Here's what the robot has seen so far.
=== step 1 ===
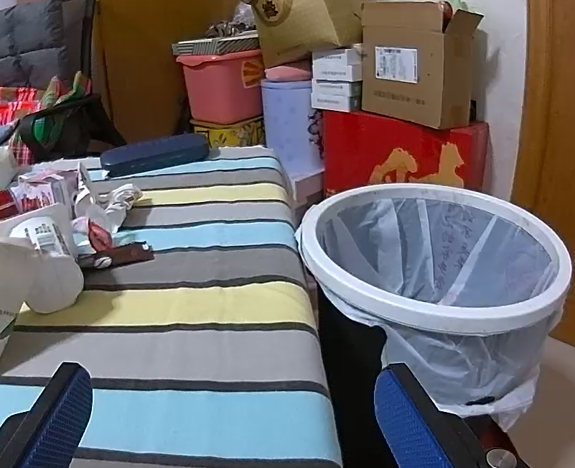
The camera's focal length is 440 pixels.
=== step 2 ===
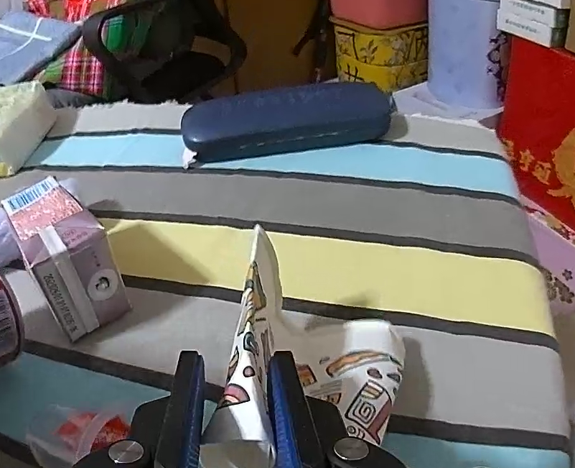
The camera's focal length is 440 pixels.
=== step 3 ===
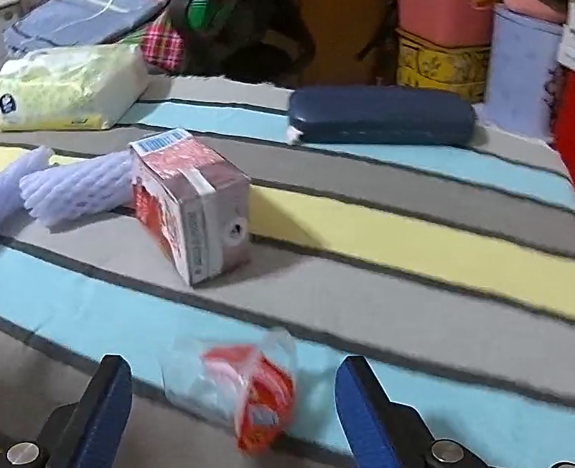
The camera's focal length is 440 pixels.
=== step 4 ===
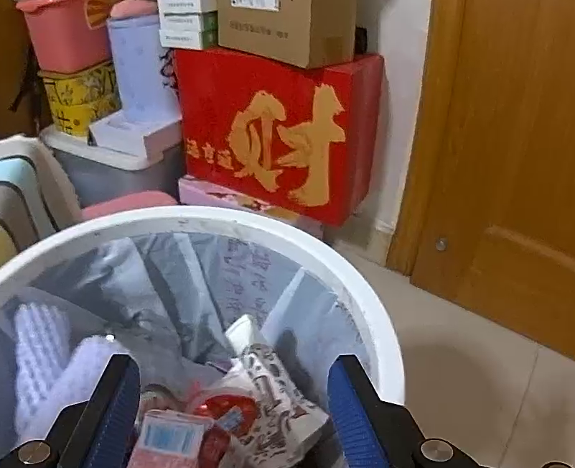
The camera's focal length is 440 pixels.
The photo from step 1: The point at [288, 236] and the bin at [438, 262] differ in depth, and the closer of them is the point at [288, 236].
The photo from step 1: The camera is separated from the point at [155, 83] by 1199 mm.
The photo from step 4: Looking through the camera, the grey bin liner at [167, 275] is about 296 mm away.
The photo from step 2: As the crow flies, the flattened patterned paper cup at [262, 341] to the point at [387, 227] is 125 mm.
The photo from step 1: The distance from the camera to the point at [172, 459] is 174 mm.
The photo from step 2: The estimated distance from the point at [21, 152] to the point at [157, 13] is 430 mm.
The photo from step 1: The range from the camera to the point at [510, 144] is 945 mm.
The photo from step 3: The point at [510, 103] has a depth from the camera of 818 mm.
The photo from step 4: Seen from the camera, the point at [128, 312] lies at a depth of 298 mm.
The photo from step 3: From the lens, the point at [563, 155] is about 753 mm away.
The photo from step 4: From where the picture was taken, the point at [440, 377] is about 770 mm away.
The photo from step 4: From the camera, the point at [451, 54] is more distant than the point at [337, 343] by 437 mm.
